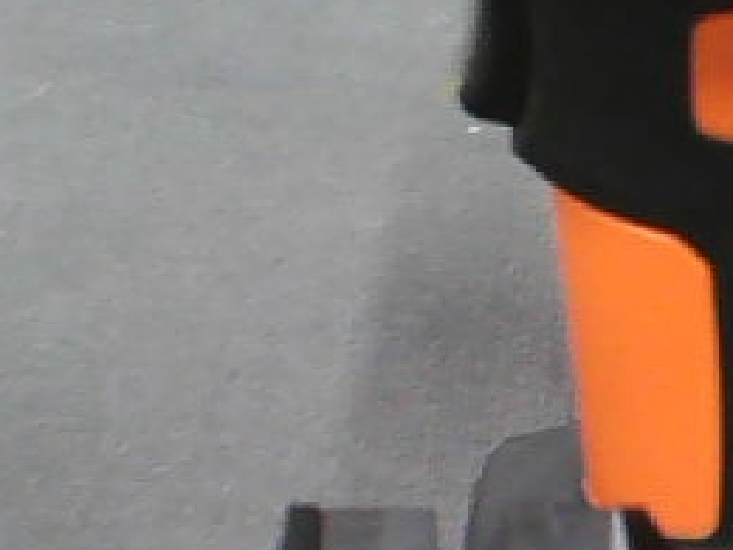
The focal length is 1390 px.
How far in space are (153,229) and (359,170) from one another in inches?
2.30

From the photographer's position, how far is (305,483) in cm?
29.4

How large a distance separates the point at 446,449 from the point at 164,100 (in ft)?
0.63

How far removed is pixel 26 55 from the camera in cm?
48.5

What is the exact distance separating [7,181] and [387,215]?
4.76 inches

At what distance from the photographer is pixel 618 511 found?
0.11m

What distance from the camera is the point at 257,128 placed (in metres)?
0.42

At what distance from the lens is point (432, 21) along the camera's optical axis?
0.46 metres

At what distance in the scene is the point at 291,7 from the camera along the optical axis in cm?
48.2

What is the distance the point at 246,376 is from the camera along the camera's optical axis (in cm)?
32.6

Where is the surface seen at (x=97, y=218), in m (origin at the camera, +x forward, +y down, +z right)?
(0.392, -0.016, -0.074)

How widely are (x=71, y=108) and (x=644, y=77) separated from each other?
0.30 meters

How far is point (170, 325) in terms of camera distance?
34.7cm

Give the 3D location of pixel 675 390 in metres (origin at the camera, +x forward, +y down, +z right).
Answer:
(0.208, 0.017, 0.046)

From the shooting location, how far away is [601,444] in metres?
0.22

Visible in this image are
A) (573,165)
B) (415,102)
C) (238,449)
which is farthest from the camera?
(415,102)

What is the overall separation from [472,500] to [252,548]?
4.7 centimetres

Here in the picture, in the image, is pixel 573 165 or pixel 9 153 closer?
pixel 573 165

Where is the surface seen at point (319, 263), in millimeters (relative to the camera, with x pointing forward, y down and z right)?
(357, -3, -12)

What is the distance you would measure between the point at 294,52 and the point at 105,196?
0.292 feet

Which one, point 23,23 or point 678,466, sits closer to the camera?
point 678,466

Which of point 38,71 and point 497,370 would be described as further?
point 38,71

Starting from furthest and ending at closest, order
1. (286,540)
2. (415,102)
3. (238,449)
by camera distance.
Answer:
(415,102)
(238,449)
(286,540)
